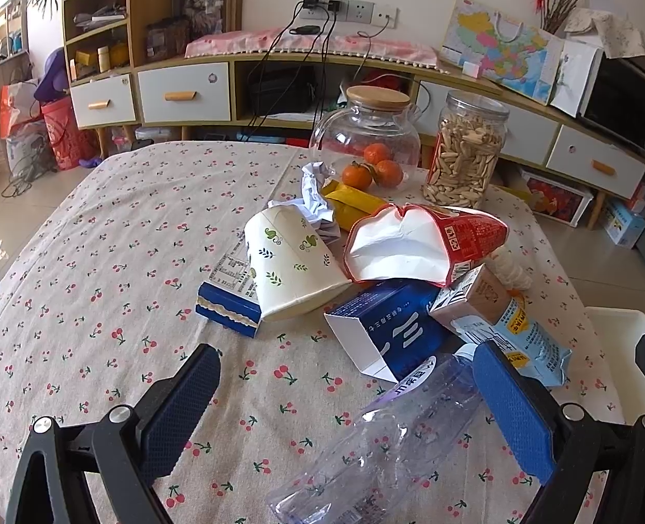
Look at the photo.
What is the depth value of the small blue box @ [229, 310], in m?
It's 0.25 m away.
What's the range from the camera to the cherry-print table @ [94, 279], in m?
It's roughly 0.29 m from the lens.
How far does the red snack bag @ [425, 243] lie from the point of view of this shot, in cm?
Roughly 22 cm from the viewpoint.
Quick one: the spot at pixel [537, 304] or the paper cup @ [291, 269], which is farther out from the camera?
The spot at pixel [537, 304].
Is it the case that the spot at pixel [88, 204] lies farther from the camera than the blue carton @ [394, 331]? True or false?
True.
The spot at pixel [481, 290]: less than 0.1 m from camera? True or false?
False.
